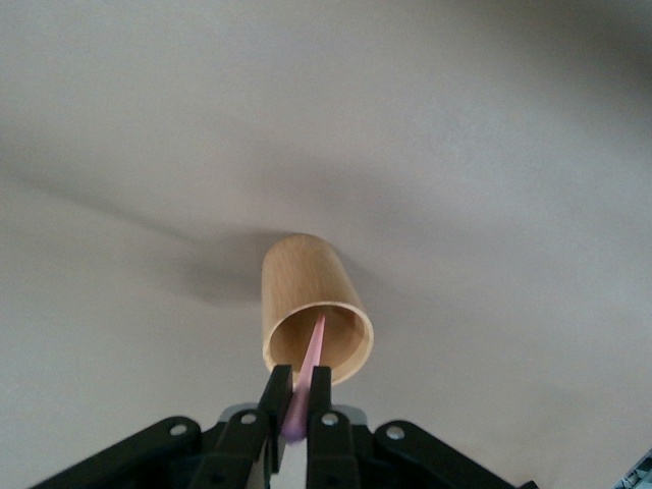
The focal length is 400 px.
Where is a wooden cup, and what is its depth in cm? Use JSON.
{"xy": [307, 282], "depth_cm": 30.7}
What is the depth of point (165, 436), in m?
0.11
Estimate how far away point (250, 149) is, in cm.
34.8
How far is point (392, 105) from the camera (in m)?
0.35
